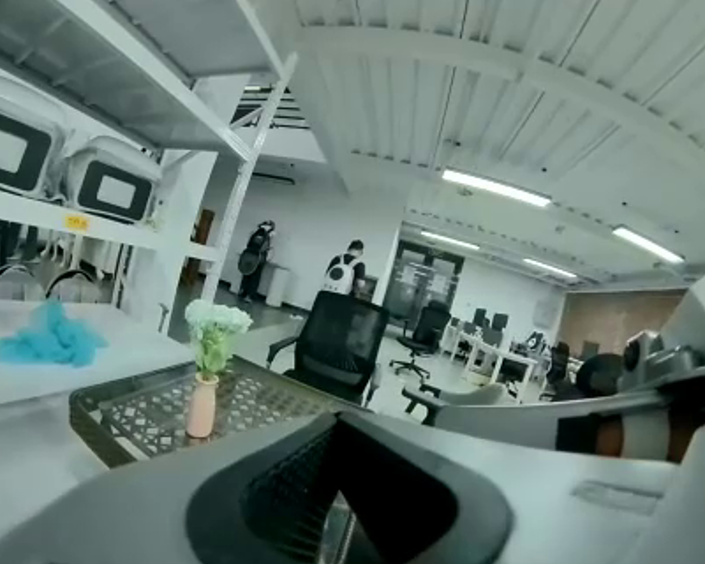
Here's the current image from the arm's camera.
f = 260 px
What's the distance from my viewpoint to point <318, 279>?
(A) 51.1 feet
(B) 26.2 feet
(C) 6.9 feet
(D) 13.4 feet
D
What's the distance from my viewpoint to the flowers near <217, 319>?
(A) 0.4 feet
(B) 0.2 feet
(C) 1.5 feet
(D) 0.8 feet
C
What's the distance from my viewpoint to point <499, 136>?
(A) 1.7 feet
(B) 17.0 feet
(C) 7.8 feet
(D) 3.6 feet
C
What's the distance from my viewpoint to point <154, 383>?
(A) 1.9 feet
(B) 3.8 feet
A
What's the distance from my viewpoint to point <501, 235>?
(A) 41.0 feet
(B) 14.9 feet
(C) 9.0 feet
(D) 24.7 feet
B
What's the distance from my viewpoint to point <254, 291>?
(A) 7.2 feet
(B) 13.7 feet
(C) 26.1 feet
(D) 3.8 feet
B
